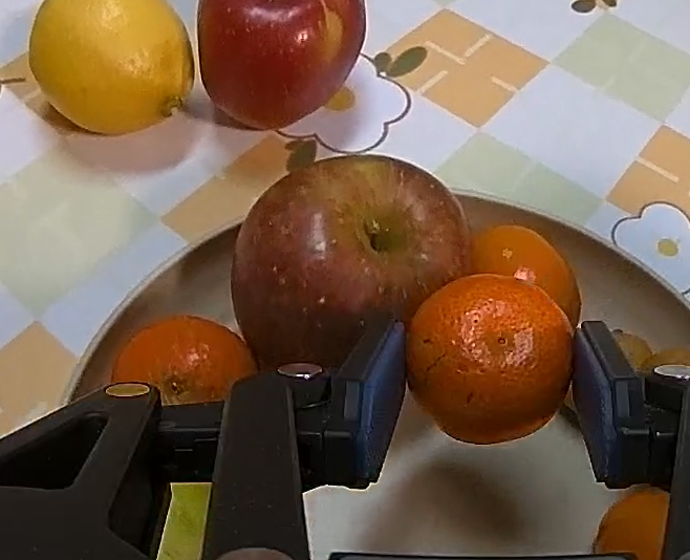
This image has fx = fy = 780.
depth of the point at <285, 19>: 24.7 centimeters.
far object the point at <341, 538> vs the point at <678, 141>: The point at <678, 141>.
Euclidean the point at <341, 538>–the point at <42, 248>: 13.6 centimeters.
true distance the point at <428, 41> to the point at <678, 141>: 11.5 centimeters.
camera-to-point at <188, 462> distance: 10.1 centimeters.
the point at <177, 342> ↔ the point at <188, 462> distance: 9.7 centimeters.
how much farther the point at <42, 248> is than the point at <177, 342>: 5.9 centimeters.
